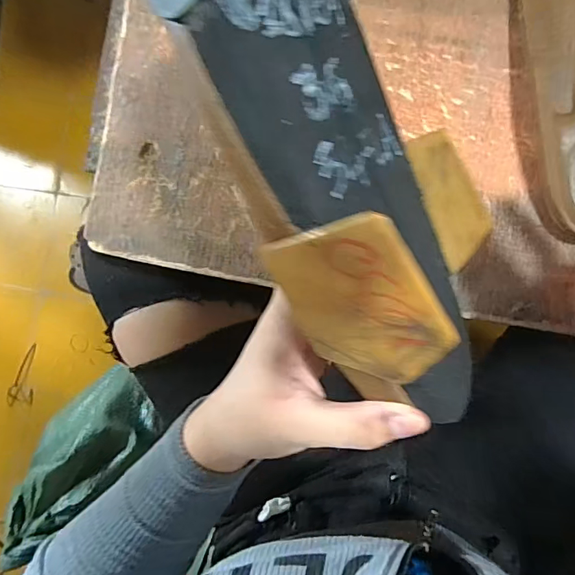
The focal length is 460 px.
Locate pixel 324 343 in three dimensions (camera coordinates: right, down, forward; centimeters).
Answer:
(1.7, 2.2, 18.6)

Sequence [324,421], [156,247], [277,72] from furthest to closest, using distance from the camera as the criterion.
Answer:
[156,247], [324,421], [277,72]

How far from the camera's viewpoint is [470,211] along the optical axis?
0.202 metres

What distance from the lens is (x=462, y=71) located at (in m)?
0.283

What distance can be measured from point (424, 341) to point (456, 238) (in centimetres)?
7.5

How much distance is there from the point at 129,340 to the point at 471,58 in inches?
14.59

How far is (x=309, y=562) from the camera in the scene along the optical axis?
231 mm

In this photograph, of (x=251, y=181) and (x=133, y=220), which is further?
(x=133, y=220)

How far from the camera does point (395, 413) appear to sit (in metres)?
0.192

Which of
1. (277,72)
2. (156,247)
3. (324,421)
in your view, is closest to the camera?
(277,72)

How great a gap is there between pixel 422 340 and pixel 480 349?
328 mm

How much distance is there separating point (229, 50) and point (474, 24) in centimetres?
22.4

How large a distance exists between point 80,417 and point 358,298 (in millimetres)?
699

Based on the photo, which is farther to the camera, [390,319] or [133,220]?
[133,220]

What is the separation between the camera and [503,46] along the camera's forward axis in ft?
0.904

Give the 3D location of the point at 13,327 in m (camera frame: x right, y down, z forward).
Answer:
(-0.570, 0.082, 1.055)

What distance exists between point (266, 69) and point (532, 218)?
0.209 m

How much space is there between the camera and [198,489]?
0.265 m

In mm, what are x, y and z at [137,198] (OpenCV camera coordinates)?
(-105, -65, 344)

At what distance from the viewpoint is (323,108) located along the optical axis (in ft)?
0.529

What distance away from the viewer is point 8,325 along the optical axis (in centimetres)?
105.6

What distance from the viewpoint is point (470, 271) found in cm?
28.6
